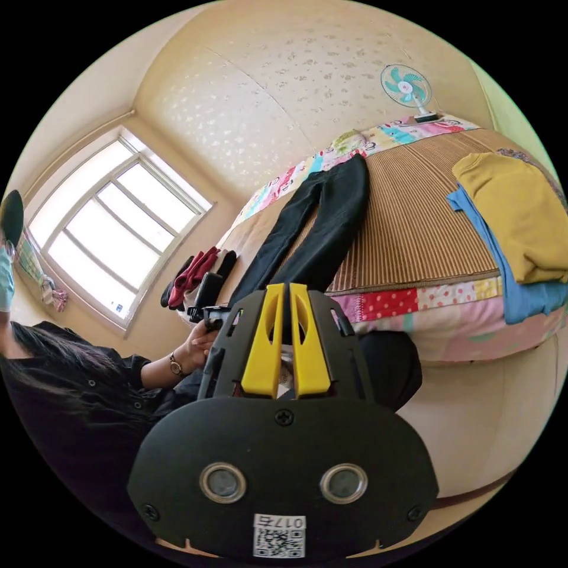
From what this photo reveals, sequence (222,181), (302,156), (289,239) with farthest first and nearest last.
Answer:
(222,181) → (302,156) → (289,239)

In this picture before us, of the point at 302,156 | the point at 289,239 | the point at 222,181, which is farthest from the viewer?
the point at 222,181

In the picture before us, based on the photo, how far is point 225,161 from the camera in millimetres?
1586

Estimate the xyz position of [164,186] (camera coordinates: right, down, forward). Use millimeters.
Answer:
(-1573, -1405, 1637)

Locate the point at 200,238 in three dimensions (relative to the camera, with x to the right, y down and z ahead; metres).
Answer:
(-0.997, -0.642, 1.839)

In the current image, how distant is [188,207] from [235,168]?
32.84 inches

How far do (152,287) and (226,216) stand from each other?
51.62 inches

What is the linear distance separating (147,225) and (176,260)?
0.61 m

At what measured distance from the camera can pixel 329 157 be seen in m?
1.01

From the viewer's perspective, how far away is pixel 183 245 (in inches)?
66.92

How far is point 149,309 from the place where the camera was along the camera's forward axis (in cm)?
142.5

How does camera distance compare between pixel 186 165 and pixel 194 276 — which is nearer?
pixel 194 276

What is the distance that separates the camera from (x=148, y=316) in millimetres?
1413

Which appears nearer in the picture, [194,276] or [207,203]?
[194,276]

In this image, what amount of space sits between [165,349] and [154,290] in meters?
0.66

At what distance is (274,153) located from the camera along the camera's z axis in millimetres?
1387

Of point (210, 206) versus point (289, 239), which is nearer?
point (289, 239)

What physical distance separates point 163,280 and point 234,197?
1.46 metres

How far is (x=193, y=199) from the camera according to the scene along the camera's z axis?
1886 millimetres

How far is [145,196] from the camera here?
1459mm

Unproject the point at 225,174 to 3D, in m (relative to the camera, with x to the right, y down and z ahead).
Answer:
(-0.713, -1.497, 1.749)

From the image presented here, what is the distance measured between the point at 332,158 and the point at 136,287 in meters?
2.23

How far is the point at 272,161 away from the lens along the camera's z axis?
58.13 inches
